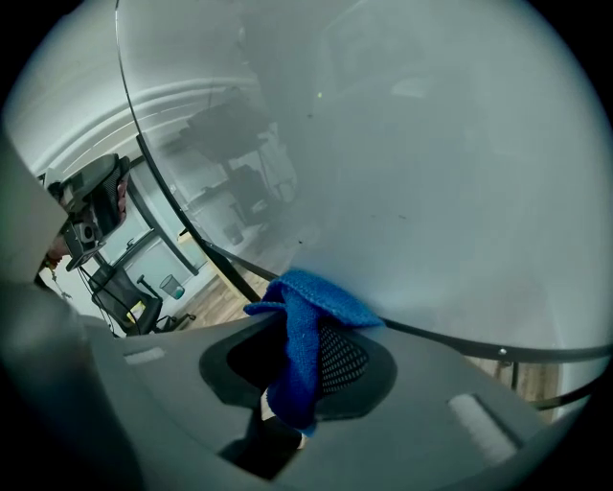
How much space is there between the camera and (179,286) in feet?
4.552

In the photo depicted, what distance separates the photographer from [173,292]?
1.321m

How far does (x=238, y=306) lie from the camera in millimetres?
1104

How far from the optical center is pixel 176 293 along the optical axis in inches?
53.13

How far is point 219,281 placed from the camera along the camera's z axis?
1468 mm

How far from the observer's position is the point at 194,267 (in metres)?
1.651

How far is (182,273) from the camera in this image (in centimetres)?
152.5

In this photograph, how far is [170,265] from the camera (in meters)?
1.398
